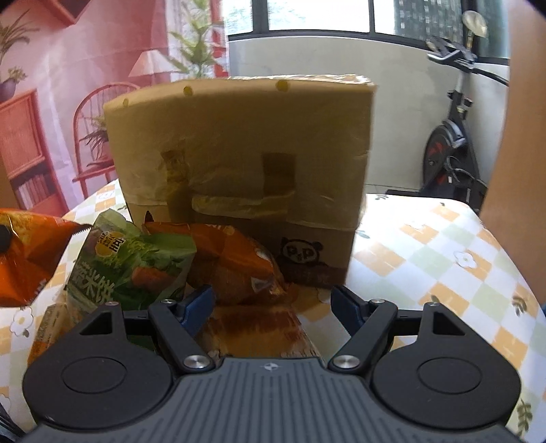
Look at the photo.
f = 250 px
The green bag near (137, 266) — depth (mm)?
Roughly 170 mm.
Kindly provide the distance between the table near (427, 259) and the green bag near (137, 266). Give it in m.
Roughly 0.372 m.
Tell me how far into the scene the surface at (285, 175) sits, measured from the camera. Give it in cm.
Roughly 23.3 cm.
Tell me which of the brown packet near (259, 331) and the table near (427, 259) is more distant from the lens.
The table.
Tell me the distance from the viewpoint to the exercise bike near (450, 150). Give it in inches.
Roughly 40.6 in.
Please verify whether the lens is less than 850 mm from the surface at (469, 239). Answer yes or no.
Yes.
